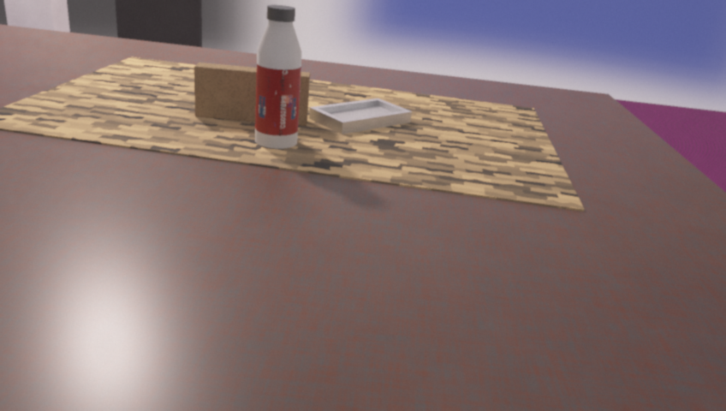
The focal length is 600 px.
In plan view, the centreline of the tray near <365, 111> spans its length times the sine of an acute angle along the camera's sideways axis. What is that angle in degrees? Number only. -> 47
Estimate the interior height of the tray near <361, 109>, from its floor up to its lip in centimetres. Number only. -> 0.8
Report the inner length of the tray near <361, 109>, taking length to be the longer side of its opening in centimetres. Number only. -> 10.6
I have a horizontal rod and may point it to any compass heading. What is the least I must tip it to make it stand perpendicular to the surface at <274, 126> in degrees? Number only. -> 0
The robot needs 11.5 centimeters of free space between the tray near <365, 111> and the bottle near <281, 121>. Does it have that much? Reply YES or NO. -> NO
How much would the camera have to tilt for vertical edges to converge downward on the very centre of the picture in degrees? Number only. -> 65
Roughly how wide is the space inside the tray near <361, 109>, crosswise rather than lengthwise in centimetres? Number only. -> 5.4
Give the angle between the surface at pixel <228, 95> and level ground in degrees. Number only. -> 90
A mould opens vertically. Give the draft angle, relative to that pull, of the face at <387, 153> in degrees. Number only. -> 90
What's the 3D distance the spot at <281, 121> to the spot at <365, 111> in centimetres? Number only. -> 18.4
